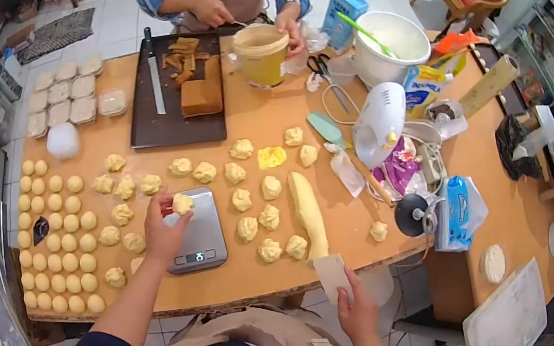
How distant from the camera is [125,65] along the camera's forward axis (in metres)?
0.719

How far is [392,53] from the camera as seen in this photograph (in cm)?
71.4

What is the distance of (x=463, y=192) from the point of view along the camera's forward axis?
0.628m

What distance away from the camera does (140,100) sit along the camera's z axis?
68.8 centimetres

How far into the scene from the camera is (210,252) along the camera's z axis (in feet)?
1.915

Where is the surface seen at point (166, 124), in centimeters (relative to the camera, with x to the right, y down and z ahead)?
(-27.1, -12.0, 67.6)

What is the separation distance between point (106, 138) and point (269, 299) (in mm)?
1005

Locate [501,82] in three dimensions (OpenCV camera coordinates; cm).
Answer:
(59.4, -22.2, 56.4)

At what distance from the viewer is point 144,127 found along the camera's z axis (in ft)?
2.188

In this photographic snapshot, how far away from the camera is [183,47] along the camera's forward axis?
0.745 meters

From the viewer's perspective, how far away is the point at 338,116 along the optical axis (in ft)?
2.441

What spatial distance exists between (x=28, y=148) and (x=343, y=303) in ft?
2.825

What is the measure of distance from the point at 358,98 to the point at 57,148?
31.96 inches

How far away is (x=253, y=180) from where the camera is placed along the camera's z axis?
2.163ft

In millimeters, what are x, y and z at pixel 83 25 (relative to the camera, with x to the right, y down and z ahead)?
(-1415, -1096, 1593)

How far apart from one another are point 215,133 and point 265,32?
0.926 ft
